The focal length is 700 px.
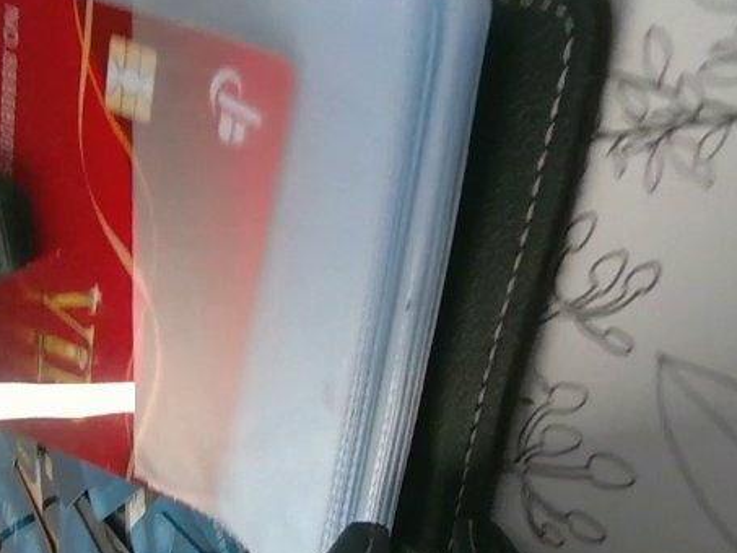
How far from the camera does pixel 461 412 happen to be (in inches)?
3.41

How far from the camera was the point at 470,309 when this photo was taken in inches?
3.29

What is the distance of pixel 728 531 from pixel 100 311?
10.2 centimetres

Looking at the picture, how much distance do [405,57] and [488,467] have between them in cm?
5.1

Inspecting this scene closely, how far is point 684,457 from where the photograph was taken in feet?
0.230

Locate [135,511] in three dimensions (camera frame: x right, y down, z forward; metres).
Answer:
(-0.061, 0.062, 0.184)

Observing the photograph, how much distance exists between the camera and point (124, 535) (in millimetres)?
194

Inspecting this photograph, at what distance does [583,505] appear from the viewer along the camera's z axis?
8.1 cm

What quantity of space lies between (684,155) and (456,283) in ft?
0.097

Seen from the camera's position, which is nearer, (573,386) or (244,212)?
(573,386)

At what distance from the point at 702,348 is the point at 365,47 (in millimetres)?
51

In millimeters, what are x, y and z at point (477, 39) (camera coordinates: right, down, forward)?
(12, -26, 76)

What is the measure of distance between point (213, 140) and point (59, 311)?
0.049m

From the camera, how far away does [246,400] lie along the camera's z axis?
10.8cm

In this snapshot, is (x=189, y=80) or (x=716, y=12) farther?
(x=189, y=80)

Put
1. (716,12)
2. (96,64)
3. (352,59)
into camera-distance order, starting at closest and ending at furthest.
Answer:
1. (716,12)
2. (352,59)
3. (96,64)

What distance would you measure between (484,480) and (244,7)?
0.231 feet

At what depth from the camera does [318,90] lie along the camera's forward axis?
0.297ft

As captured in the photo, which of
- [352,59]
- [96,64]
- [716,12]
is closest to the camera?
[716,12]

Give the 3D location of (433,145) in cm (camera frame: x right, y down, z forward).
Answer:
(0.7, -1.5, 8.0)

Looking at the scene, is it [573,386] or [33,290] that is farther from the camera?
[33,290]

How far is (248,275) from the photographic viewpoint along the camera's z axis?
104 millimetres

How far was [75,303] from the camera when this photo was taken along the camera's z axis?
126 millimetres
